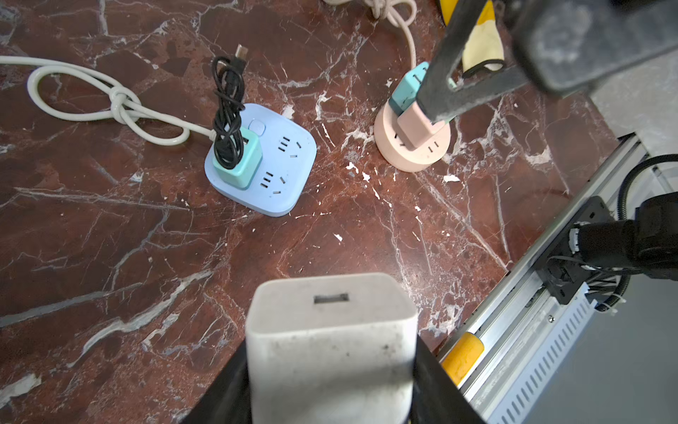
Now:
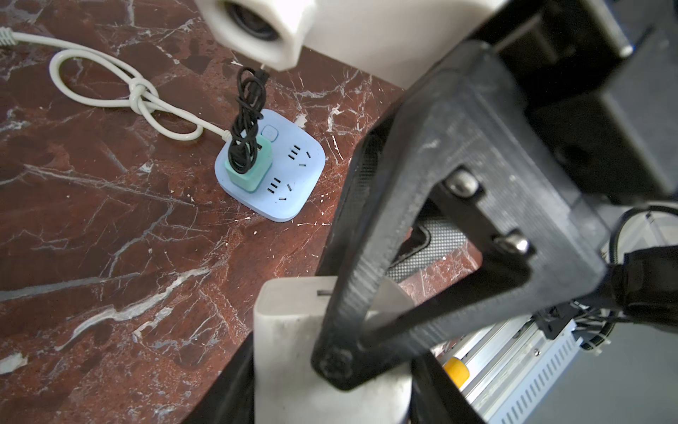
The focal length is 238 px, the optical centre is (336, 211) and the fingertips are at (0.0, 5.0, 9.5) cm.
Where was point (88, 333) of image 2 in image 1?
[97, 347]
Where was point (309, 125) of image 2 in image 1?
[297, 115]
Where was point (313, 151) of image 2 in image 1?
[303, 140]
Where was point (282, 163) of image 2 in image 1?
[273, 156]
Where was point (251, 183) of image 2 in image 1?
[242, 179]
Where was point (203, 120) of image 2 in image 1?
[189, 122]
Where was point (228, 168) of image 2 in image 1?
[217, 166]
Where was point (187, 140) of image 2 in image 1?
[174, 144]
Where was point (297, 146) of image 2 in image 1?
[286, 137]
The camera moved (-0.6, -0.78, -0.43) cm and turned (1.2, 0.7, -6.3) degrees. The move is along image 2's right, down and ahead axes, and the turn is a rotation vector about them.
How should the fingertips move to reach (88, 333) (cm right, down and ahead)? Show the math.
In image 1: (97, 347)
Lens distortion: small, but non-square pixels can throw off triangulation
Depth ~ 20.8 cm
Right of the camera ~ -21.9 cm
Down from the camera ~ 10.1 cm
From the fingertips = (right, down, depth) - fingertips = (-21.9, 10.1, 20.8) - (0.0, 5.0, 9.5) = (-21.9, 5.1, 11.3) cm
Between the fingers? no
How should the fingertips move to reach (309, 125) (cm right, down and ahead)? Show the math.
In image 1: (297, 115)
Lens distortion: small
Without the rotation = (297, 115) rotated by (-1.2, -0.7, 6.3) degrees = (305, 117)
Parallax in y = 117 - 125 = -8 px, too small to triangulate
Depth ~ 30.6 cm
Right of the camera ~ -3.5 cm
Down from the camera ~ -10.3 cm
From the fingertips = (right, down, depth) - fingertips = (-3.5, -10.3, 30.6) - (0.0, 5.0, 9.5) = (-3.5, -15.3, 21.1) cm
Between the fingers? no
